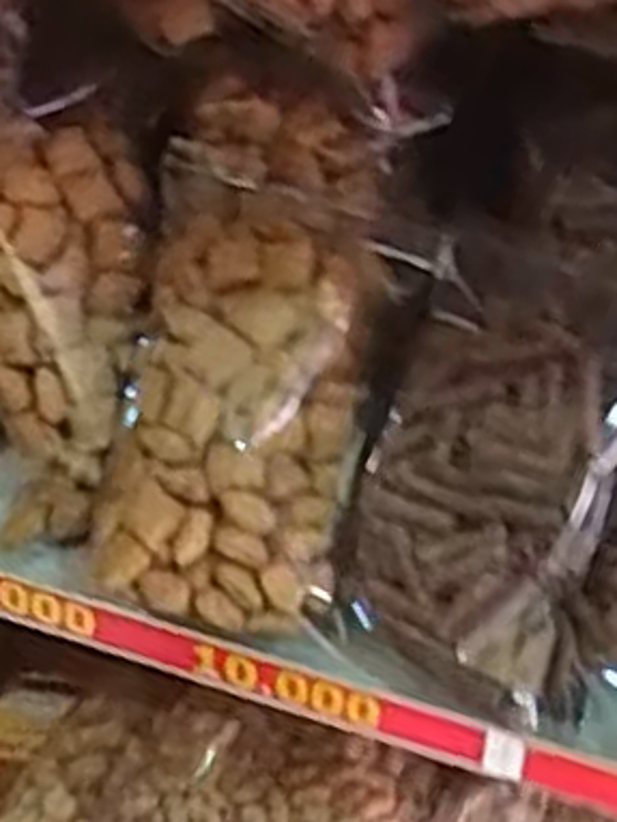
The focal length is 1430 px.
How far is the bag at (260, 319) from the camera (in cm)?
65.1
